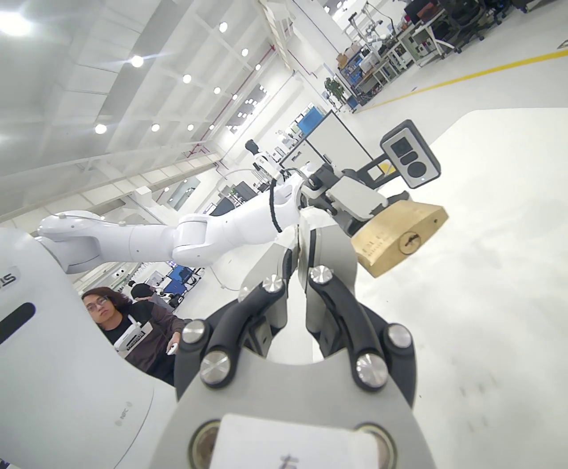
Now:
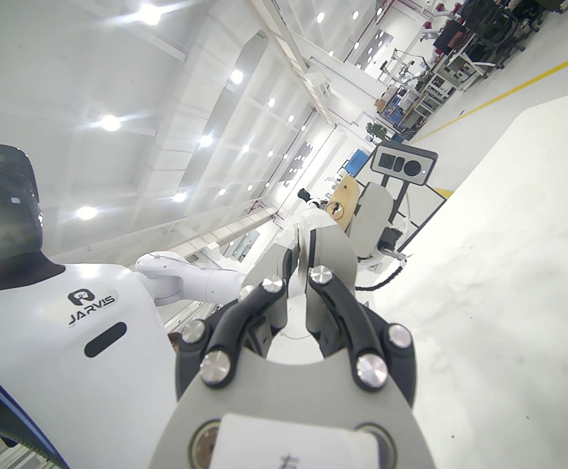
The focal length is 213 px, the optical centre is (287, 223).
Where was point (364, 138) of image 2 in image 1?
[320, 94]
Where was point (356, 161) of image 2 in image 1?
[310, 120]
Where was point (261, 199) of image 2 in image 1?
[203, 143]
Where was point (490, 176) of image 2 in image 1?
hidden
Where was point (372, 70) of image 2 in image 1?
[340, 18]
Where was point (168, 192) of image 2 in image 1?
[85, 121]
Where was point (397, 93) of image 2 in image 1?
[360, 52]
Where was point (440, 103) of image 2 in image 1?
[398, 74]
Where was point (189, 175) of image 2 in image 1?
[113, 101]
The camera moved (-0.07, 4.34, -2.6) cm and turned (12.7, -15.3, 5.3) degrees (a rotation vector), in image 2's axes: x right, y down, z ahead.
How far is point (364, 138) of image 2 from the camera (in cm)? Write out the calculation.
Match in image 1: (320, 94)
Lens distortion: small
With the camera's turn undone = (320, 94) rotated by (-12.7, 15.3, -5.3) degrees = (365, 141)
Shift in y = 141 - 138 = 3 px, too small to triangulate
Estimated depth ≈ 624.6 cm
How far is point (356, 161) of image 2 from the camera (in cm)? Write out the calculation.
Match in image 1: (310, 120)
Lens distortion: small
With the camera's turn undone = (310, 120) rotated by (-12.7, 15.3, -5.3) degrees = (359, 165)
Shift in y = 165 - 161 = 4 px, too small to triangulate
Estimated depth ≈ 357.5 cm
